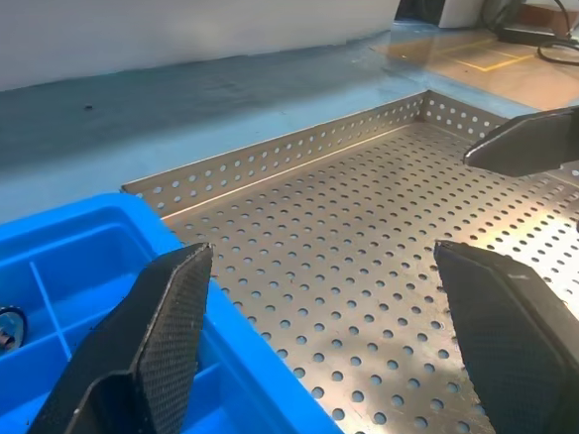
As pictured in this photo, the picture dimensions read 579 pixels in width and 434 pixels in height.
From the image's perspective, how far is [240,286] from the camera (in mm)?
259

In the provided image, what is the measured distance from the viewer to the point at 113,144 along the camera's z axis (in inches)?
15.91

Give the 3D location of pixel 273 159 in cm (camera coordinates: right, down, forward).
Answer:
(-1.6, -5.5, 36.7)

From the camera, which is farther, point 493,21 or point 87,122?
point 493,21

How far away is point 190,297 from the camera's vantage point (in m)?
0.086

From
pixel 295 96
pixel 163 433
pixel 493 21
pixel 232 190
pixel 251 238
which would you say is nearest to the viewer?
pixel 163 433

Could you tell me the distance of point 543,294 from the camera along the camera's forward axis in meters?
0.071

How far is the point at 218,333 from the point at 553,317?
12.5cm

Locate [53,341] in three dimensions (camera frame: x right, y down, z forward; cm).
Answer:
(-10.7, 5.7, 17.0)

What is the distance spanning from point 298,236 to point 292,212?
0.032m

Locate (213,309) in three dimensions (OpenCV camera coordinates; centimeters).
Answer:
(-3.3, 4.1, 16.9)

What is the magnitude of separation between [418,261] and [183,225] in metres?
0.184

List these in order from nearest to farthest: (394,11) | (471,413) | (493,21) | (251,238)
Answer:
1. (471,413)
2. (251,238)
3. (394,11)
4. (493,21)

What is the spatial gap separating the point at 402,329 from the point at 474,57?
739mm

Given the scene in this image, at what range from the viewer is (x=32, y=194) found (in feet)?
1.067

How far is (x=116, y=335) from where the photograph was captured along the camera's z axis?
0.063m

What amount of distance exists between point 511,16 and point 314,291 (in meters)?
1.103

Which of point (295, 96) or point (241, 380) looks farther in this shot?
point (295, 96)

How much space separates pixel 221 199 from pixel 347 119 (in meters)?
0.169

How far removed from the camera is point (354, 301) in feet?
0.835

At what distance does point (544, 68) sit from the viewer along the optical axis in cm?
75.6

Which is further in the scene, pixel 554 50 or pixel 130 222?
pixel 554 50

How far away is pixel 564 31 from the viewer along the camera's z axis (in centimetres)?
95.2
